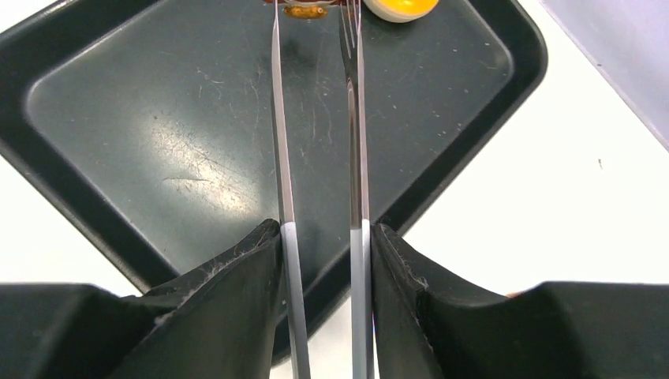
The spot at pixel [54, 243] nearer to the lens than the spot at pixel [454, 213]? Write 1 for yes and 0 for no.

1

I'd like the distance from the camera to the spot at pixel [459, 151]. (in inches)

10.0 in

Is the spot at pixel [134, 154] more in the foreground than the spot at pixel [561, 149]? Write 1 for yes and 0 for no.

1

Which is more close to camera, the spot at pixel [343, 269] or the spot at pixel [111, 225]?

The spot at pixel [111, 225]

